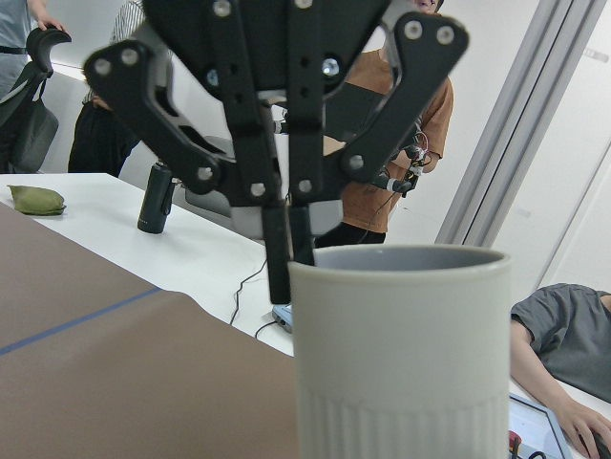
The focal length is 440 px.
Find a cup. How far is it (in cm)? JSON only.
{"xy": [402, 325], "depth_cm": 9.8}
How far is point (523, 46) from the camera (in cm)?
47.7
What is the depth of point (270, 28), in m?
0.126
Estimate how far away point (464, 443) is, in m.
0.098
